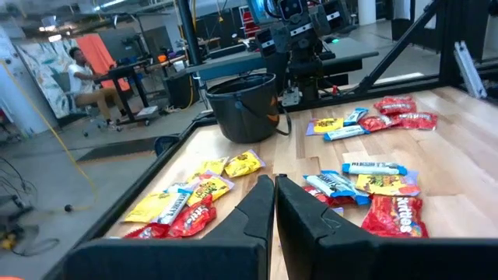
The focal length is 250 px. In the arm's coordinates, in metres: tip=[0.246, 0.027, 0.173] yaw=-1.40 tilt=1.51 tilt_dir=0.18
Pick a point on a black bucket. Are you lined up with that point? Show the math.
Black bucket: at (243, 99)
Where the gripper would land if it went straight down: below the picture
Offset right in the picture ≈ -0.043 m
Offset up in the picture ≈ 0.441 m
Picture right, in the arm's axes = (cos(yaw), sin(yaw)) = (cos(-1.40), sin(-1.40)) = (0.170, -0.985)
Picture up, in the arm's axes = (-sin(yaw), cos(yaw)) = (0.985, 0.170)
Move = offset right × picture right + offset up × picture up = -0.043 × (0.170, -0.985) + 0.441 × (0.985, 0.170) = (0.427, 0.117) m
Goal = tip + move = (0.246, 0.027) + (0.427, 0.117) = (0.673, 0.144) m
Length of the move = √(0.427² + 0.117²) = 0.443 m
Lined up (within 0.02 m)? 0.443 ≥ 0.02, so no
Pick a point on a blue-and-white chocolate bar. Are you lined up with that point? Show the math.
Blue-and-white chocolate bar: at (370, 168)
Where the gripper would land if it went straight down: below the picture
Offset right in the picture ≈ 0.145 m
Offset up in the picture ≈ 0.260 m
Picture right, in the arm's axes = (cos(yaw), sin(yaw)) = (cos(-1.40), sin(-1.40)) = (0.170, -0.985)
Picture up, in the arm's axes = (-sin(yaw), cos(yaw)) = (0.985, 0.170)
Move = offset right × picture right + offset up × picture up = 0.145 × (0.170, -0.985) + 0.260 × (0.985, 0.170) = (0.281, -0.099) m
Goal = tip + move = (0.246, 0.027) + (0.281, -0.099) = (0.527, -0.072) m
Length of the move = √(0.281² + (-0.099)²) = 0.298 m
Lined up (within 0.02 m)? 0.298 ≥ 0.02, so no
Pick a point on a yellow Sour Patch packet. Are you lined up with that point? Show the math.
Yellow Sour Patch packet: at (246, 162)
Where the gripper would land if it went straight down: below the picture
Offset right in the picture ≈ -0.060 m
Offset up in the picture ≈ 0.354 m
Picture right, in the arm's axes = (cos(yaw), sin(yaw)) = (cos(-1.40), sin(-1.40)) = (0.170, -0.985)
Picture up, in the arm's axes = (-sin(yaw), cos(yaw)) = (0.985, 0.170)
Move = offset right × picture right + offset up × picture up = -0.060 × (0.170, -0.985) + 0.354 × (0.985, 0.170) = (0.338, 0.119) m
Goal = tip + move = (0.246, 0.027) + (0.338, 0.119) = (0.584, 0.146) m
Length of the move = √(0.338² + 0.119²) = 0.358 m
Lined up (within 0.02 m)? 0.358 ≥ 0.02, so no
